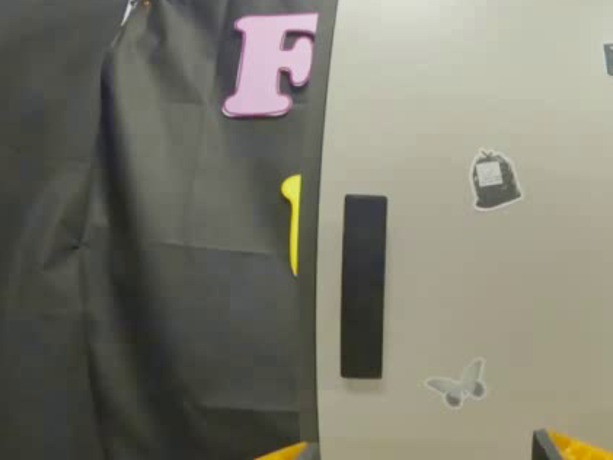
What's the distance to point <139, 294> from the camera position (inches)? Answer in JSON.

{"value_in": 42.4}

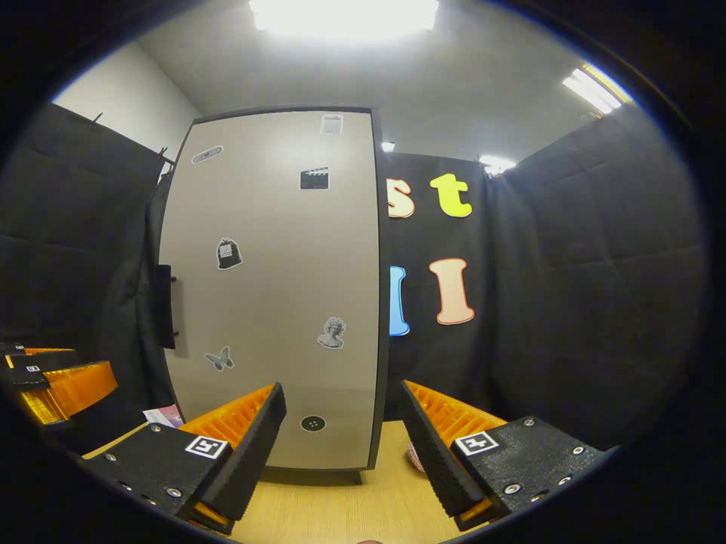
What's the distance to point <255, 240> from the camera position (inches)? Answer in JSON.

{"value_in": 13.0}

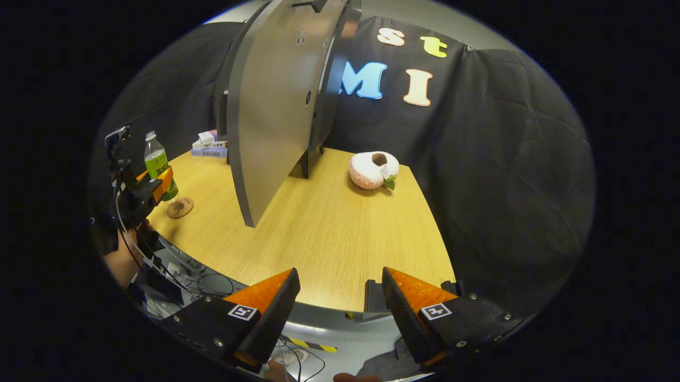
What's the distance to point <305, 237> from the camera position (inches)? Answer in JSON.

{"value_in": 14.2}

